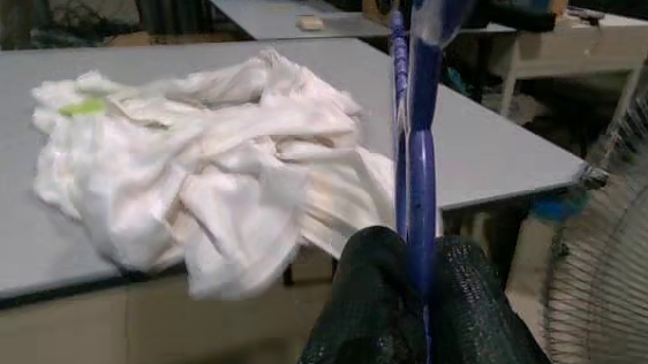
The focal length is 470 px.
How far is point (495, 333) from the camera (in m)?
0.06
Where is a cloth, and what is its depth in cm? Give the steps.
Position in the image: (221, 168)
Edges: (43, 200), (384, 157)
Size in the image = √((384 − 43)² + (200 − 157)²) = 344 px
Real size ≈ 28.5 cm
Distance = focal length × real size / size in the image = 470 × 28.5 / 344 = 38.9 cm
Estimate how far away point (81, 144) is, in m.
0.47
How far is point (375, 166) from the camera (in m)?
0.37
